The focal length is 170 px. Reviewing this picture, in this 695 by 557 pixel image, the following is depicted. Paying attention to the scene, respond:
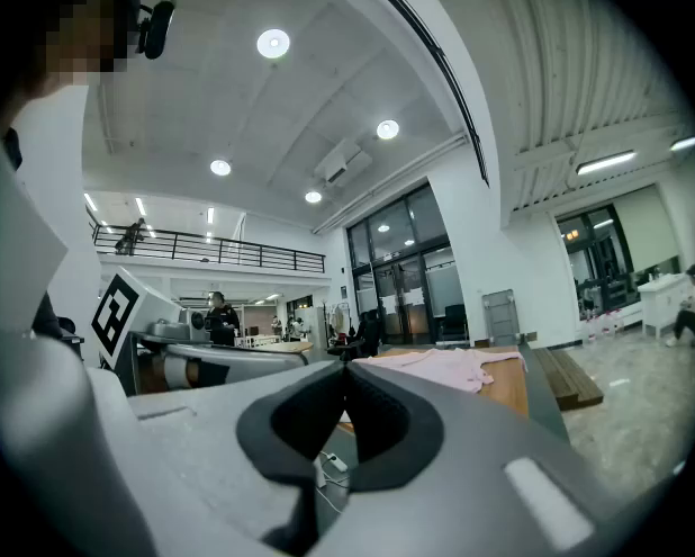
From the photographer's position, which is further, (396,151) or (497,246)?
(396,151)

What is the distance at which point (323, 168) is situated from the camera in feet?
14.86

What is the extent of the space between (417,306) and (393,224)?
2.74 metres

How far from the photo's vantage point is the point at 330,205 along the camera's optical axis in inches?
266.23

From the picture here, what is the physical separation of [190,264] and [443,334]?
21.273ft

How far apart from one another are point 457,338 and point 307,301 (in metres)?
5.93

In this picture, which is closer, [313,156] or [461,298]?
[461,298]

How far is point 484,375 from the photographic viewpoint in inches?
21.49

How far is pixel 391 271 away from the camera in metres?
5.22

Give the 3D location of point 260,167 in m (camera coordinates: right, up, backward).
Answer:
(-2.787, 3.581, -4.519)

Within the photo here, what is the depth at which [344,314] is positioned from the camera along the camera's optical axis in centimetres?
605.5

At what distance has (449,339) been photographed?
142.69 inches

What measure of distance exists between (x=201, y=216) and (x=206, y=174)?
2.19m

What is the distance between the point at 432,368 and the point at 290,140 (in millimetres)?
5734

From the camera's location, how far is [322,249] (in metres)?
7.21

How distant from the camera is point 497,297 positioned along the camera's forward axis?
2.83 metres

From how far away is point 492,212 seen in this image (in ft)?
9.75

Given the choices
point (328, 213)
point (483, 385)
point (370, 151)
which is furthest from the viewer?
point (328, 213)

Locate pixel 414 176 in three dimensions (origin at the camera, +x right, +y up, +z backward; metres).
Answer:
(1.958, 3.001, -4.351)

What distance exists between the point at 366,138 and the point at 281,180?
10.337 ft

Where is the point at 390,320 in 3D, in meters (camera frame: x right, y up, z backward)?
(1.348, -1.295, -5.109)

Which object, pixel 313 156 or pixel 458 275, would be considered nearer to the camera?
pixel 458 275

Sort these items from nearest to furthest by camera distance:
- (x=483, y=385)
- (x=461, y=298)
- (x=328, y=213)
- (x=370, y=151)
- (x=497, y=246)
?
(x=483, y=385) → (x=497, y=246) → (x=461, y=298) → (x=370, y=151) → (x=328, y=213)
